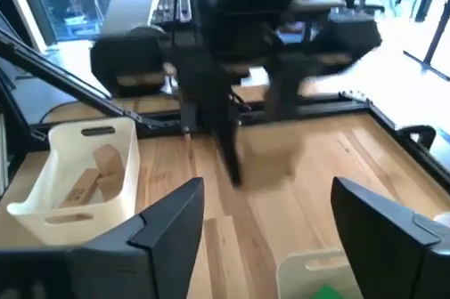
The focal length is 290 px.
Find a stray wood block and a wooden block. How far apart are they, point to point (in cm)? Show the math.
Stray wood block: pixel (110, 182), depth ≈ 46.3 cm
Wooden block: pixel (106, 155), depth ≈ 47.8 cm
Offset across the image ≈ 4.5 cm
Depth offset = 47.8 - 46.3 = 1.5 cm
Distance = sqrt(offset across the image^2 + depth offset^2) = sqrt(4.5^2 + 1.5^2) = 4.7 cm
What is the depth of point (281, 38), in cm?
18.8
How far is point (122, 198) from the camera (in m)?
0.37
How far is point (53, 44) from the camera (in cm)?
310.2
